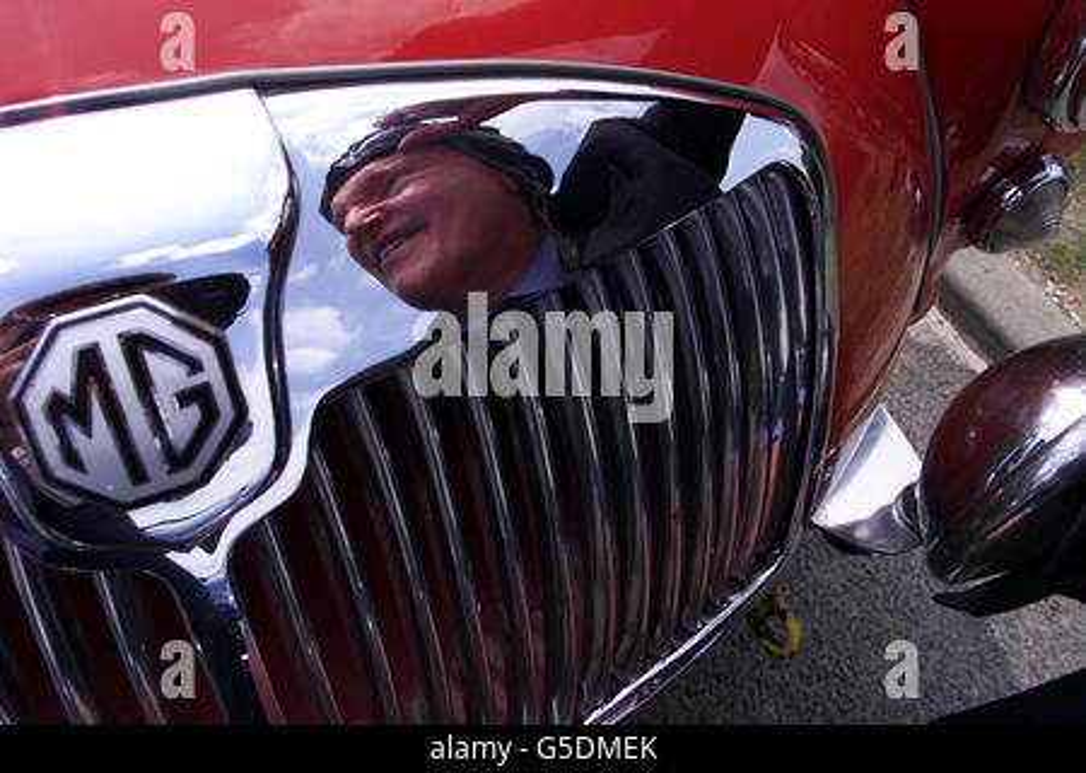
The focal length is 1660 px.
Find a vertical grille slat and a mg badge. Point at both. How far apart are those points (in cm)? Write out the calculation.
Vertical grille slat: at (592, 513), depth ≈ 62.3 cm
Mg badge: at (129, 402), depth ≈ 50.1 cm
Gap in the image plane ≈ 15.0 cm
Depth gap = 62.3 - 50.1 = 12.2 cm
Distance = √(gap in the image plane² + depth gap²) = √(15.0² + 12.2²) = 19.3 cm
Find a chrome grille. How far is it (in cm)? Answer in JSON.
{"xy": [580, 489], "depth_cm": 61.8}
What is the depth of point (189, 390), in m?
0.51
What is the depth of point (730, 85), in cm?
59.8
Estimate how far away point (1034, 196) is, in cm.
77.1
